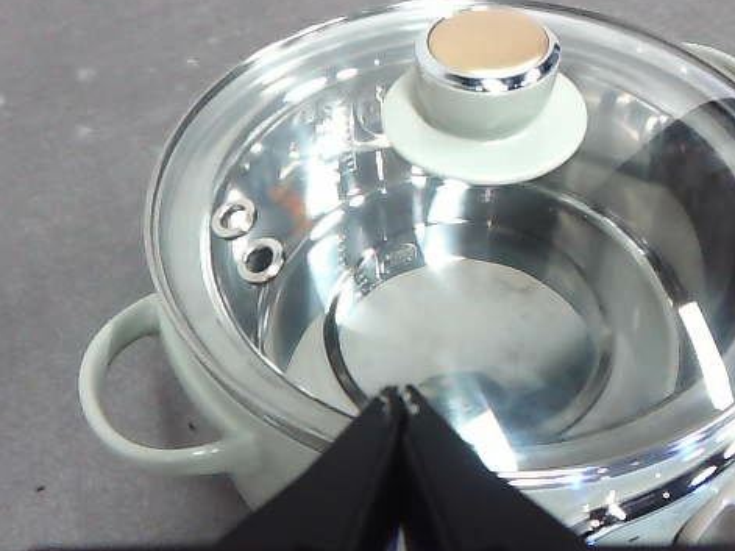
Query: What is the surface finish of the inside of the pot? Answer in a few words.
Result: Shiny, reflective metal
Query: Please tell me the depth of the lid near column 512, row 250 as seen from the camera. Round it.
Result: 0.37 metres
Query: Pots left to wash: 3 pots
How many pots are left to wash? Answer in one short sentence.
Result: There are 3 pots left to wash.
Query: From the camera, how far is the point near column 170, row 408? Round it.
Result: 0.37 metres
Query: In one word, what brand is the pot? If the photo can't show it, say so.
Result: Unknown
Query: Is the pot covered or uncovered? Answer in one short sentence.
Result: The pot is covered with a glass lid.
